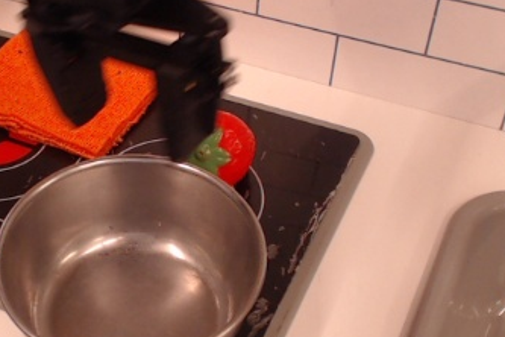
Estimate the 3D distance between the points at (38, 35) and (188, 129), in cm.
7.4
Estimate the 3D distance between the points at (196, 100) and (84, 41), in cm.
5.7
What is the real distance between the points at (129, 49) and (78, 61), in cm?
4.3
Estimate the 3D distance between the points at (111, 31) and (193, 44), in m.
0.044
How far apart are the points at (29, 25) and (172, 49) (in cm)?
6.4
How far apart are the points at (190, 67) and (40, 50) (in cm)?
7.4
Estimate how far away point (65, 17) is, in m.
0.383
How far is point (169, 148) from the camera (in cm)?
37.0
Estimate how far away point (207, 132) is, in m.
0.383
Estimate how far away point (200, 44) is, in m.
0.341
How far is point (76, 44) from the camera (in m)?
0.379
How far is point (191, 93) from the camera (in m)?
0.347
